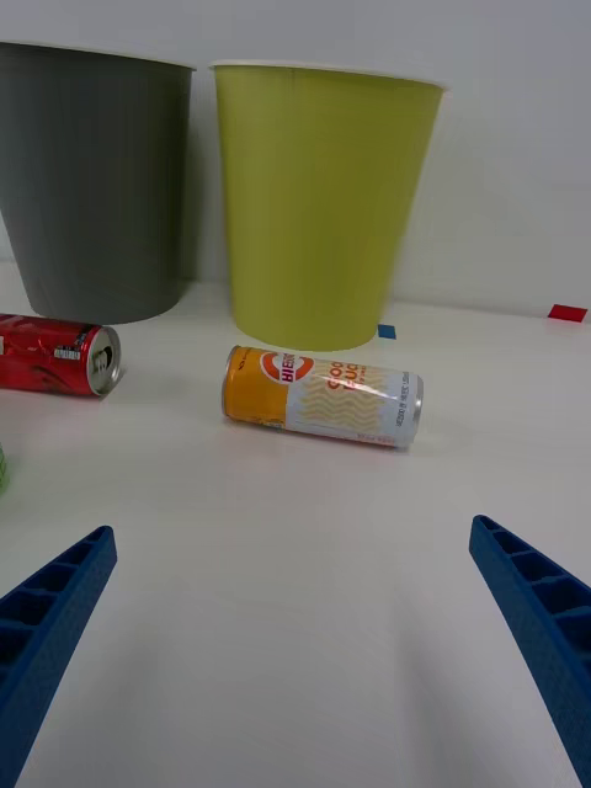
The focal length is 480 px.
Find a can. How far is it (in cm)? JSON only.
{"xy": [381, 406], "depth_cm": 31.4}
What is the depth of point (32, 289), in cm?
47.5
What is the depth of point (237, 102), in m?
0.374
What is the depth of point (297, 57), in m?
0.474
